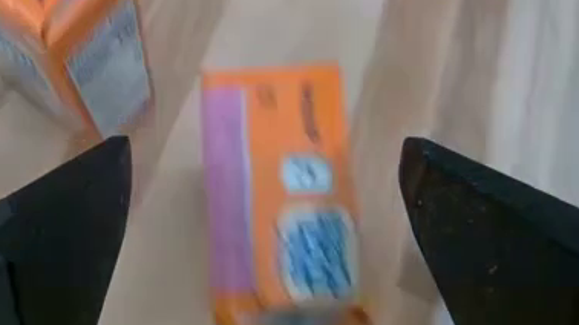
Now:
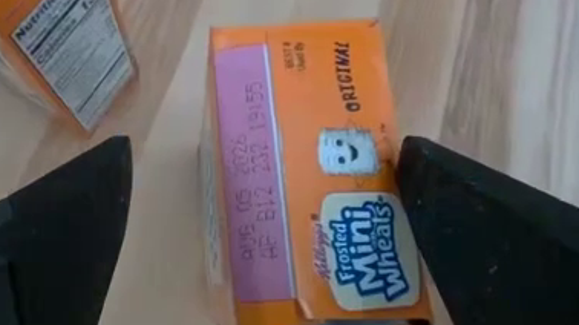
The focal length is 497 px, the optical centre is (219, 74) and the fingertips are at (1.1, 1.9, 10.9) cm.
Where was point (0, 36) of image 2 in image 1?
[56, 66]
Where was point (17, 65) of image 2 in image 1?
[62, 88]
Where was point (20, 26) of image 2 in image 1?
[72, 58]
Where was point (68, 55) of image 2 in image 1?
[102, 81]
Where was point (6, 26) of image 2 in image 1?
[63, 58]
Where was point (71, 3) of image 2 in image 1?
[111, 38]
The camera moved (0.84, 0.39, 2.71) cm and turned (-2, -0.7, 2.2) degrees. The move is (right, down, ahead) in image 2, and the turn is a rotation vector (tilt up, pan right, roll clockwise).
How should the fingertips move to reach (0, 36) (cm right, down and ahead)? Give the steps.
Match in image 1: (56, 66)
Lens distortion: small
With the camera's turn undone = (56, 66) rotated by (2, 0.7, -2.2) degrees = (62, 55)
Shift in x = 62 − 0 = 62 px
Pixels from centre = 62 − 219 = -157 px
Depth = (focal length × move right − pixels from centre × move ahead) ÷ shift = (497 × 0.84 − (-157) × 2.71) ÷ 62 = (417.48 − (-425.47)) ÷ 62 = 842.95 ÷ 62 = 13.6 cm
Right of the camera = (x − centre x) × depth ÷ focal length = (0 − 219) × 13.6 ÷ 497 = -6.0 cm
Down from the camera = (y − centre y) × depth ÷ focal length = (36 − 74) × 13.6 ÷ 497 = -1.0 cm
From the fingertips = (right, down, depth) − fingertips = (-6.0, -1.0, 13.6) − (1.1, 1.9, 10.9) = (-7.1, -2.9, 2.7) cm
Between the fingers? no
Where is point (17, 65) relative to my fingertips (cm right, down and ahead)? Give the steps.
Match in image 1: (62, 88)
Lens distortion: small
With the camera's turn undone = (62, 88) rotated by (2, 0.7, -2.2) degrees = (69, 77)
Shift in x = 69 − 17 = 52 px
Pixels from centre = 69 − 219 = -150 px
Depth = (focal length × move right − pixels from centre × move ahead) ÷ shift = (497 × 0.84 − (-150) × 2.71) ÷ 52 = (417.48 − (-406.5)) ÷ 52 = 823.98 ÷ 52 = 15.8 cm
Right of the camera = (x − centre x) × depth ÷ focal length = (17 − 219) × 15.8 ÷ 497 = -6.4 cm
Down from the camera = (y − centre y) × depth ÷ focal length = (65 − 74) × 15.8 ÷ 497 = -0.3 cm
From the fingertips = (right, down, depth) − fingertips = (-6.4, -0.3, 15.8) − (1.1, 1.9, 10.9) = (-7.5, -2.2, 4.9) cm
Between the fingers? no
